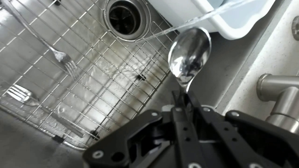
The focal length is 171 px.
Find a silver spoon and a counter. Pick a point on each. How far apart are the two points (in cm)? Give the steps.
Silver spoon: pixel (189, 51), depth ≈ 16.3 cm
Counter: pixel (245, 100), depth ≈ 30.4 cm
Difference across the image ≈ 14.4 cm
Depth difference = 30.4 − 16.3 = 14.1 cm
Total distance = √(difference across the image² + depth difference²) = √(14.4² + 14.1²) = 20.2 cm
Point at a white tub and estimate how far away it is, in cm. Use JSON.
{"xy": [177, 11], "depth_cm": 37.4}
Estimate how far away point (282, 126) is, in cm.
24.6
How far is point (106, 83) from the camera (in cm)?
42.2
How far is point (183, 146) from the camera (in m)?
0.083
